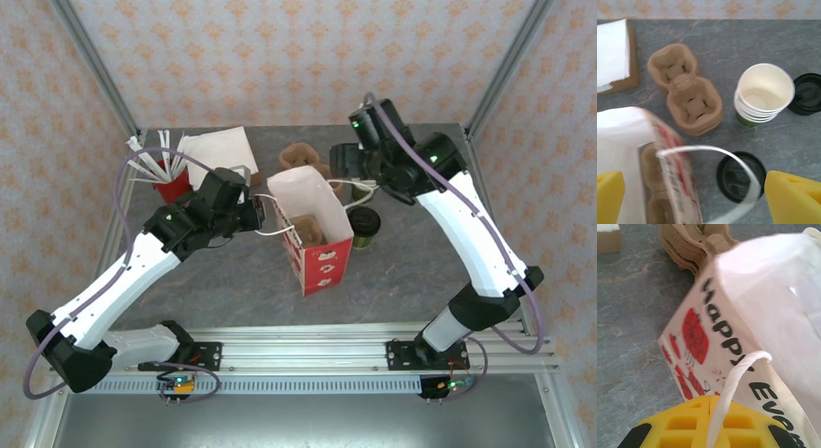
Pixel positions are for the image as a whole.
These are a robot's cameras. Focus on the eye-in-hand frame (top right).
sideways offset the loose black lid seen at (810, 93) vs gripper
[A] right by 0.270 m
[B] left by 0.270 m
A
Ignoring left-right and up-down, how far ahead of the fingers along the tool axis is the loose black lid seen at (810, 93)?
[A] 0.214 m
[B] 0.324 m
B
